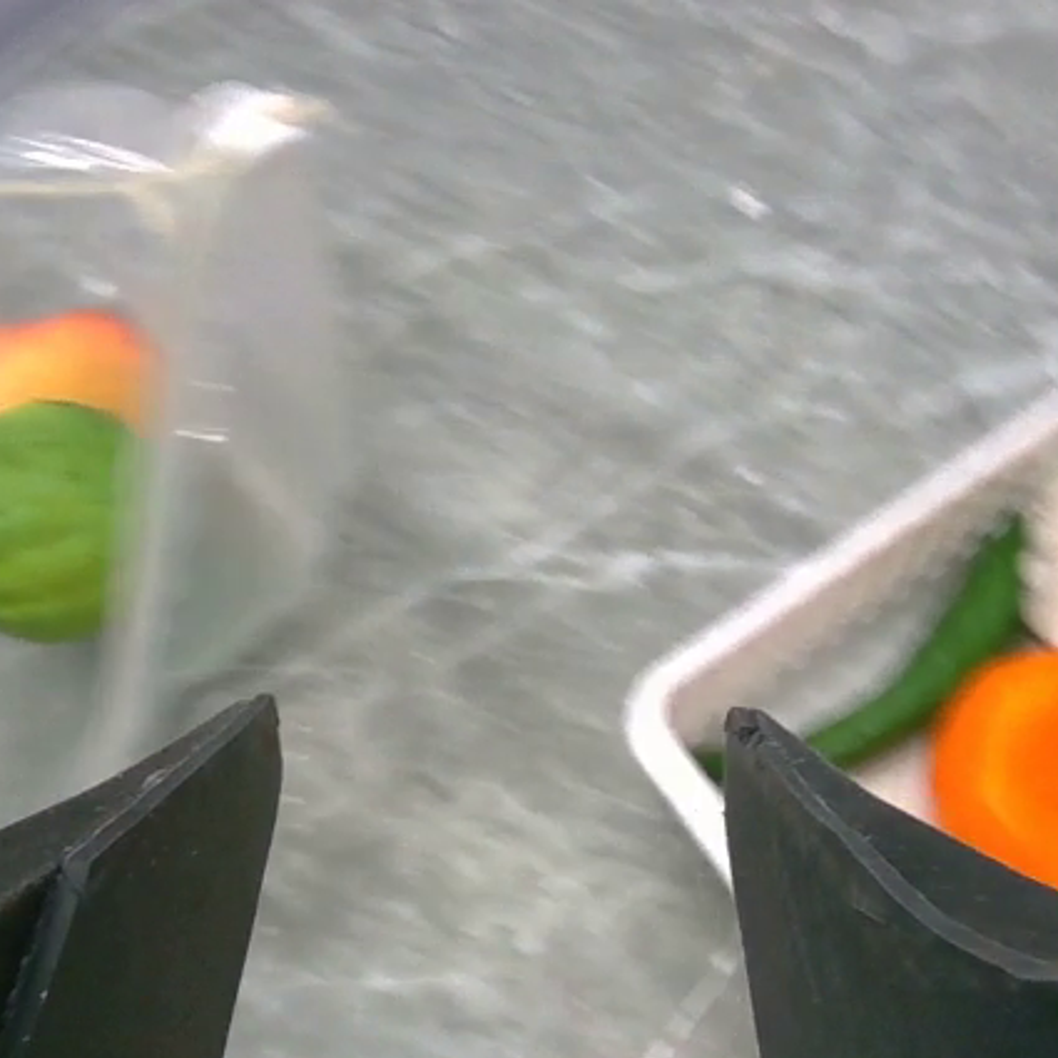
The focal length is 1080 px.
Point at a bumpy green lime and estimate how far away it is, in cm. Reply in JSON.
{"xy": [23, 496], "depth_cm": 31.8}
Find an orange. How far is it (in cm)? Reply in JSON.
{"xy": [1049, 790], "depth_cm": 30.9}
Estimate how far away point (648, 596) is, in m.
0.403
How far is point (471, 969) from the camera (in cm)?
35.4
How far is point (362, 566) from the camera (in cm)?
41.4
